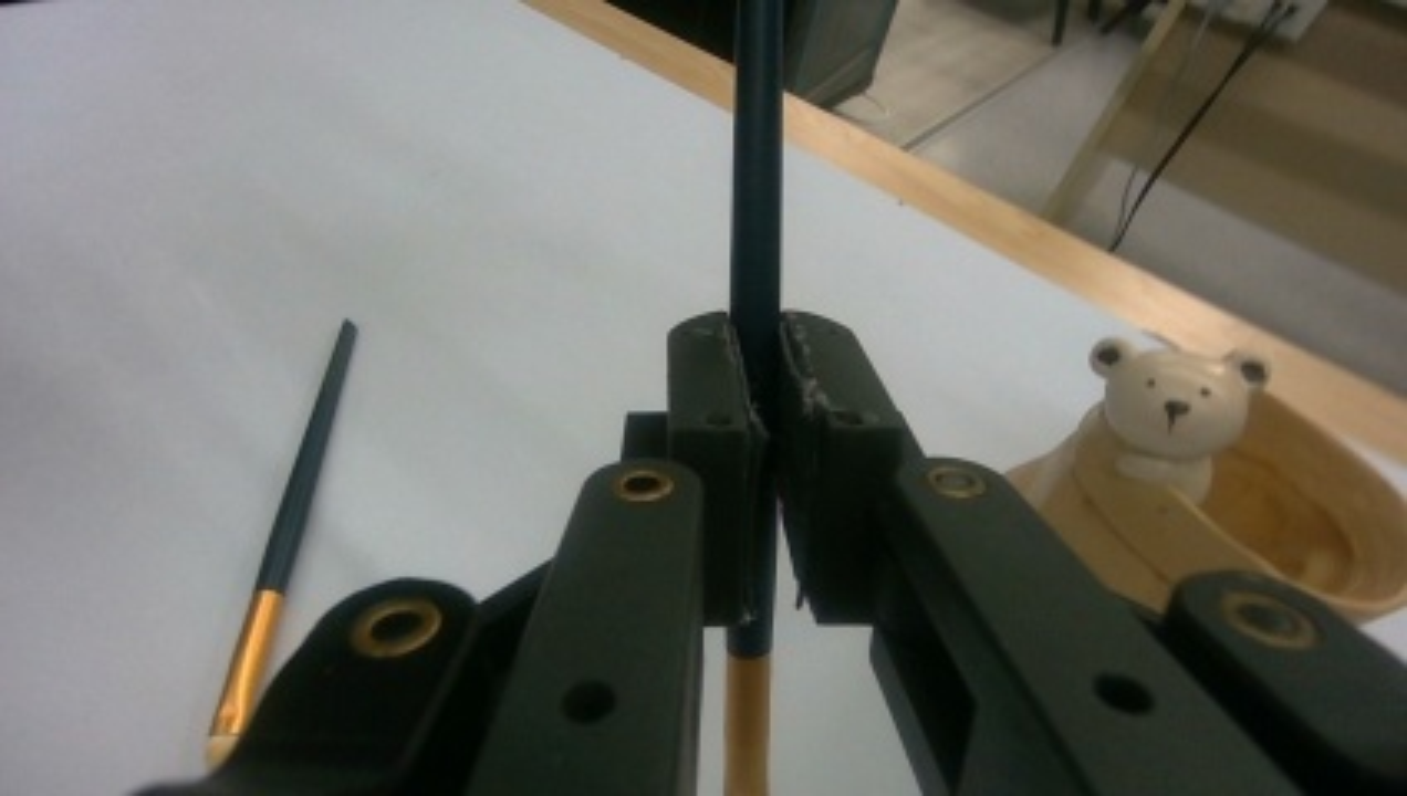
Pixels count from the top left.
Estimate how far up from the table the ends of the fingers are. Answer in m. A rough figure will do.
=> 0.11
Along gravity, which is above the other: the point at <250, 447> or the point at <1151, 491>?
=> point at <1151, 491>
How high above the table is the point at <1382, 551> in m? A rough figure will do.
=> 0.07
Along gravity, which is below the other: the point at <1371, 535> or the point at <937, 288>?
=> point at <937, 288>
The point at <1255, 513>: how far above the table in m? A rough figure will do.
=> 0.05
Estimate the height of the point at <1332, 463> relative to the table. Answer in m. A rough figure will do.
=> 0.07
